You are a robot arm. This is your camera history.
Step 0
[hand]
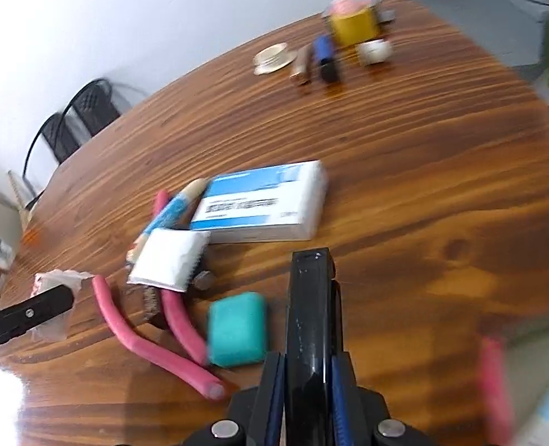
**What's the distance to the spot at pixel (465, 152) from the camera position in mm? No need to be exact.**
250mm

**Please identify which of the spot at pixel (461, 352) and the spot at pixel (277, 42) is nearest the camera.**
the spot at pixel (461, 352)

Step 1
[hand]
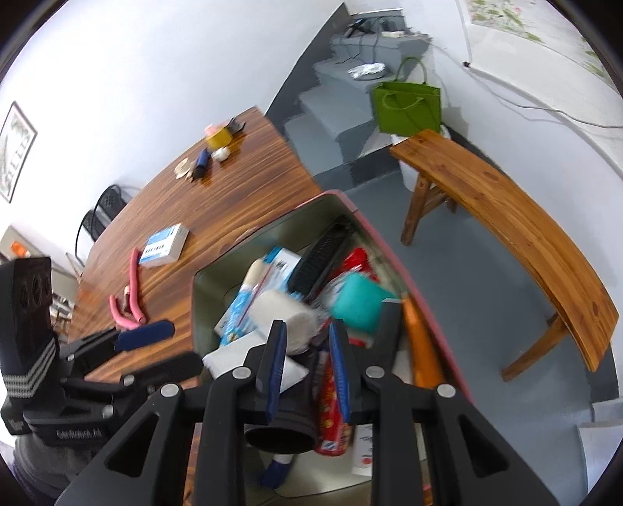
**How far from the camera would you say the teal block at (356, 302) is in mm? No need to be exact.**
177mm

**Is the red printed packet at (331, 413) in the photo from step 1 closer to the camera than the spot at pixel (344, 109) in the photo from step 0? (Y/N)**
Y

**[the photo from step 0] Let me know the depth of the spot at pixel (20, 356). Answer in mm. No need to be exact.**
398mm

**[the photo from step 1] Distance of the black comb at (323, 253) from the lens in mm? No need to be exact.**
210mm

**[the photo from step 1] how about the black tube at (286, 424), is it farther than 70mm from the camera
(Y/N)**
Y

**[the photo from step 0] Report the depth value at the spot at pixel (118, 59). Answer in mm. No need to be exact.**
1733mm

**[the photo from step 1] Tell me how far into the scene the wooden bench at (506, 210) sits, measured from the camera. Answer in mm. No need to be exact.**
480mm

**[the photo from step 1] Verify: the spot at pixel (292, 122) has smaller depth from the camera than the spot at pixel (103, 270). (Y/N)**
N

